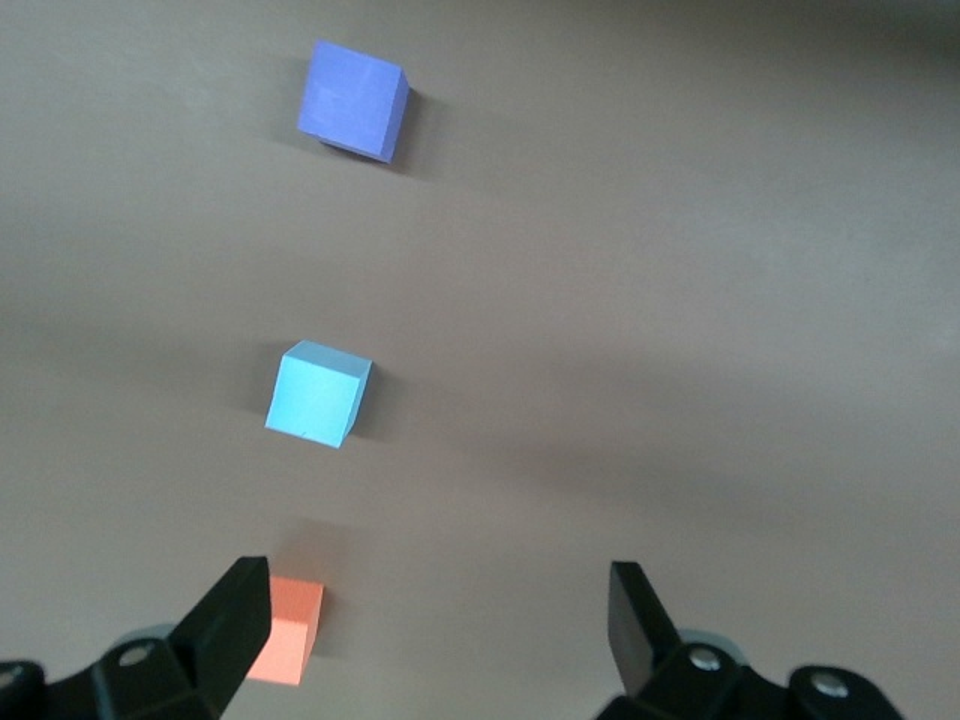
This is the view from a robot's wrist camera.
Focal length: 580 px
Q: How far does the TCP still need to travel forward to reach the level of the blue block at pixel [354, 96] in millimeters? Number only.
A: 260
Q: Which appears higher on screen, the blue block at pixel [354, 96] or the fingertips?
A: the blue block at pixel [354, 96]
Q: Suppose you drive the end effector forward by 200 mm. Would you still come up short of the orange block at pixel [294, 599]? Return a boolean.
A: true
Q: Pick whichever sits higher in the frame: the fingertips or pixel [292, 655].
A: the fingertips
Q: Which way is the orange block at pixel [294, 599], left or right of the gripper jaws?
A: left
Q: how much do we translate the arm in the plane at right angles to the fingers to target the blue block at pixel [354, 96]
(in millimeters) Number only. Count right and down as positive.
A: (-75, -214)
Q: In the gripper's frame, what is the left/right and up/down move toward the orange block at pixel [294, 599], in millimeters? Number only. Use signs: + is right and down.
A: (-159, 197)
